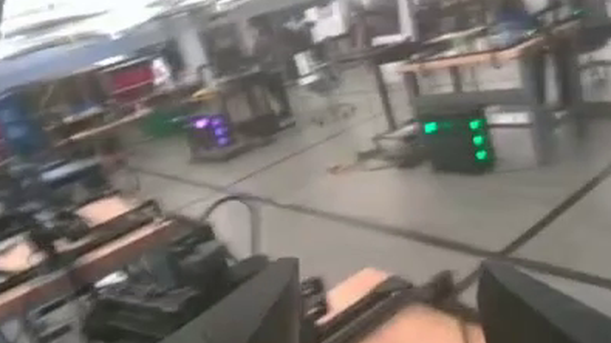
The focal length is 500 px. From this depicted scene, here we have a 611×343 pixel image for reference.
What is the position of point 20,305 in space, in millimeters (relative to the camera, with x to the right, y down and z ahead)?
(-1046, 498, 1906)

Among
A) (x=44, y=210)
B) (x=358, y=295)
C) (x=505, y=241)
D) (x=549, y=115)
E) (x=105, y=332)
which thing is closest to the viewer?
(x=105, y=332)

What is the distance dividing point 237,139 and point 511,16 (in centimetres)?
313.5

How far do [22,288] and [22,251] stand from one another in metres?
0.264

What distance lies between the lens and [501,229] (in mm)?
2886

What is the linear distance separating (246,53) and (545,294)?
5432 millimetres

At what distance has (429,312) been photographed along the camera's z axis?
899mm

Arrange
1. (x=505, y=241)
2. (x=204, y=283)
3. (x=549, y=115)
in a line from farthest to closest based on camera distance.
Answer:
(x=549, y=115) > (x=505, y=241) > (x=204, y=283)

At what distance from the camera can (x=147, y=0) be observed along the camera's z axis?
16.248 ft

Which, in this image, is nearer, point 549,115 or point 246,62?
point 549,115

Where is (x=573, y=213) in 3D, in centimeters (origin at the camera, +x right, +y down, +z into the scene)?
(159.0, 25.0, 282.6)

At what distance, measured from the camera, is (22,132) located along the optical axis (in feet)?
11.739

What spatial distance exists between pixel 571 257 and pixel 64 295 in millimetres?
2324

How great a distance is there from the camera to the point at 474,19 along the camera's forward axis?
4.151m

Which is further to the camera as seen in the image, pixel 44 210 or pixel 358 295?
pixel 44 210

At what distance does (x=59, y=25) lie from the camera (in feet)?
15.676

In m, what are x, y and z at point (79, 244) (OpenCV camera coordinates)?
(-0.876, 0.291, 2.019)

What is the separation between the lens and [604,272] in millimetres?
2208

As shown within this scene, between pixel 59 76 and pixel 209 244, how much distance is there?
470.0 cm

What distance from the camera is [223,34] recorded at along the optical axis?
5.243 m

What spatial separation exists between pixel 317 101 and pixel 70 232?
3876mm

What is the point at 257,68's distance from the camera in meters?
5.386
